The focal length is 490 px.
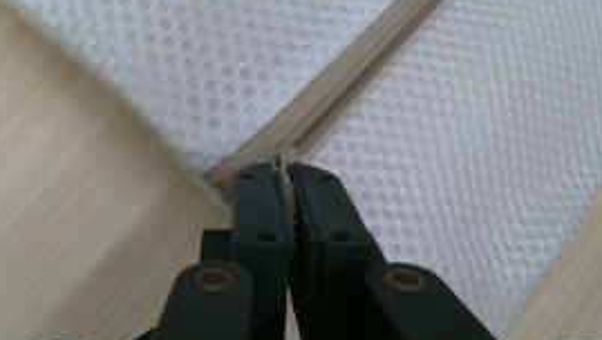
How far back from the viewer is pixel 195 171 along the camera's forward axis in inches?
4.30

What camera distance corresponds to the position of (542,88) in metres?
0.15

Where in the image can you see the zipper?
[379,43]

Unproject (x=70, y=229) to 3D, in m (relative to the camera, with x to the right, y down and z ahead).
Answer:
(-0.060, 0.015, 0.120)

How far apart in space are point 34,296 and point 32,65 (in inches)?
2.45

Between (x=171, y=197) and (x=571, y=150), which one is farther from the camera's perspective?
(x=571, y=150)

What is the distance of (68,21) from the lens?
0.370 ft

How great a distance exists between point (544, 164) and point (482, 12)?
4.9 cm

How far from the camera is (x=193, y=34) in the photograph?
121 millimetres

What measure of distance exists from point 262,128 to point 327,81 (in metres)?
0.02

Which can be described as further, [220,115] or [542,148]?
[542,148]

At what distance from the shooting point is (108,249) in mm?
122

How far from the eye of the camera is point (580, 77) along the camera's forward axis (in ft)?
0.53

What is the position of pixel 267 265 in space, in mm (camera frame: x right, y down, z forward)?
(-6, 16, 79)

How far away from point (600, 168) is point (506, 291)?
55 mm

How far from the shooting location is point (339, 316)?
0.08m

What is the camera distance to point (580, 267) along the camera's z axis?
0.498 feet
